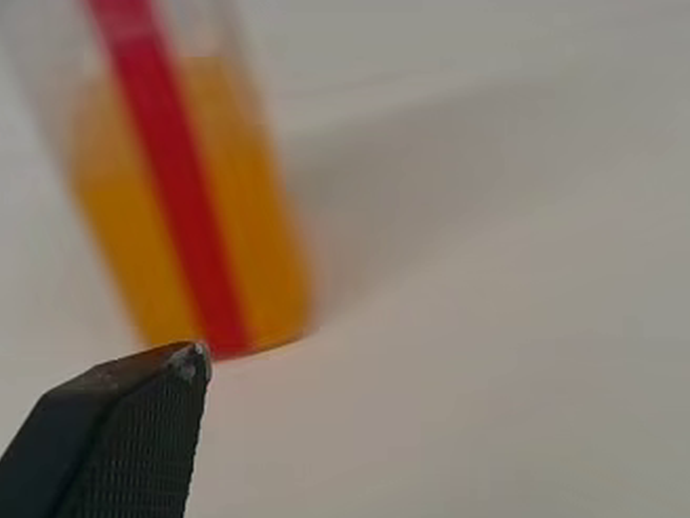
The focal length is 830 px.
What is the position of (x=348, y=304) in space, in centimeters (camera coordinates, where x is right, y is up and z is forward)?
(0.1, -1.1, 20.6)

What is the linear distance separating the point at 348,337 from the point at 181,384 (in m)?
0.103

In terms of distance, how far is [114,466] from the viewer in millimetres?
74

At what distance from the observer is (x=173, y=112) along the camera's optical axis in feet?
0.555

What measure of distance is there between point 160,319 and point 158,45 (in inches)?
2.52

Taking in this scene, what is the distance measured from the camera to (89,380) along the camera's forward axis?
0.085 m

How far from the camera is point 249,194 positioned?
0.603 feet

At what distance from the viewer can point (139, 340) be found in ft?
0.669

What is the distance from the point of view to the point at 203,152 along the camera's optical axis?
0.175 metres

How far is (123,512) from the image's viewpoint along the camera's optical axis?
75mm

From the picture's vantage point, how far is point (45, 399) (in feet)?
0.259

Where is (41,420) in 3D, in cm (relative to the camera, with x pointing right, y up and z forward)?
(-2.7, -1.4, 7.5)

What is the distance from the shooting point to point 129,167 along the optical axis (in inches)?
6.85

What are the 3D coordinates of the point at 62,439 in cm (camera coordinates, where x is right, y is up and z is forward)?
(-2.4, -1.5, 7.2)
